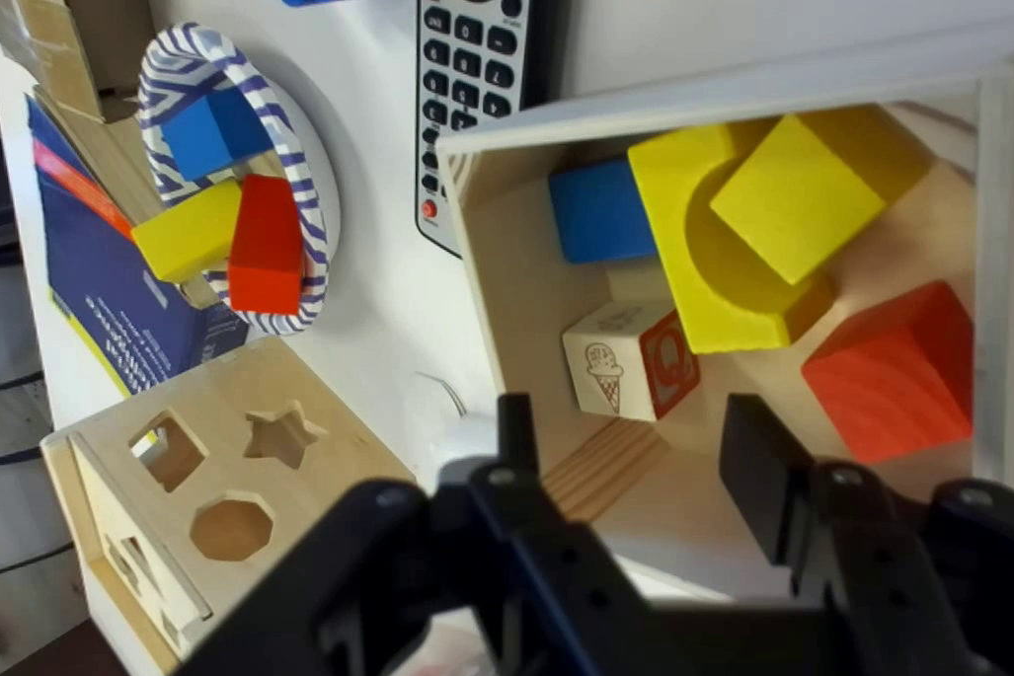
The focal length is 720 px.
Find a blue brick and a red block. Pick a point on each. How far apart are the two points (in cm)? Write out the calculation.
Blue brick: pixel (602, 223), depth ~ 22.3 cm
Red block: pixel (888, 371), depth ~ 17.8 cm
Gap across the image ~ 7.7 cm
Depth gap = 22.3 - 17.8 = 4.5 cm
Distance = sqrt(gap across the image**2 + depth gap**2) = sqrt(7.7**2 + 4.5**2) = 8.9 cm
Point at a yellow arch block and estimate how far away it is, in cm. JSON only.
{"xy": [743, 309], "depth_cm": 19.1}
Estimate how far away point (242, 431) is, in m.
0.40
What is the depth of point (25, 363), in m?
1.48
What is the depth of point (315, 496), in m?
0.37
